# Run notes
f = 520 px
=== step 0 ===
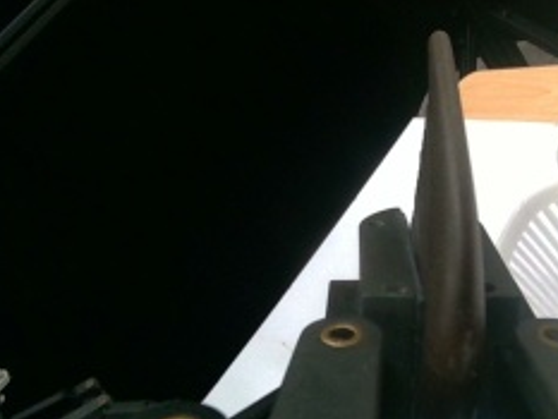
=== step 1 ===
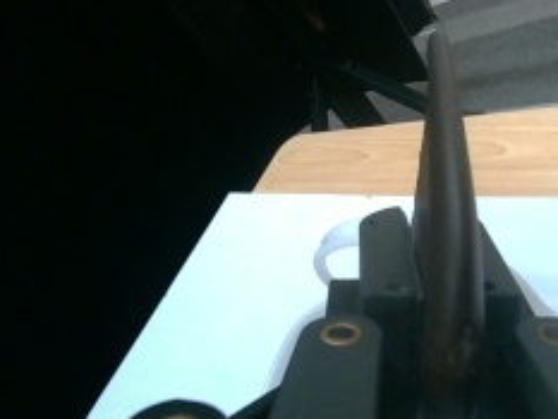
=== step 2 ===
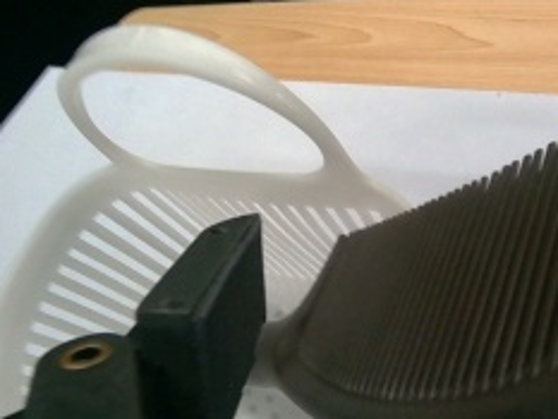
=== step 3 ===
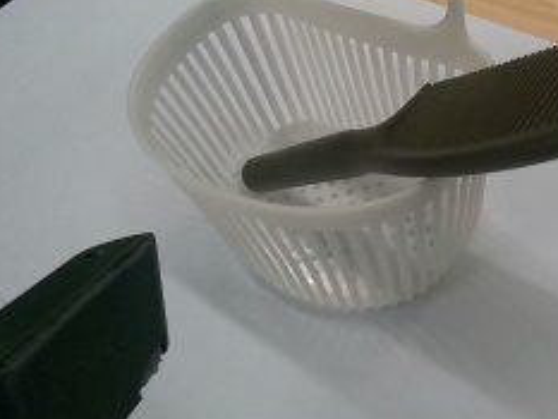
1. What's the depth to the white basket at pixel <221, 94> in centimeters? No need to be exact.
25 cm
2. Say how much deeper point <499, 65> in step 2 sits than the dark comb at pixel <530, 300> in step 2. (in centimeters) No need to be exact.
22 cm
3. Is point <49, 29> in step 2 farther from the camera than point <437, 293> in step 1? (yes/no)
Yes
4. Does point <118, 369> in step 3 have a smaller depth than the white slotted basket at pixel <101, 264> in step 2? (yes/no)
Yes
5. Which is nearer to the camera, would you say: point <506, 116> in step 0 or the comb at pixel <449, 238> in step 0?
The comb at pixel <449, 238> in step 0
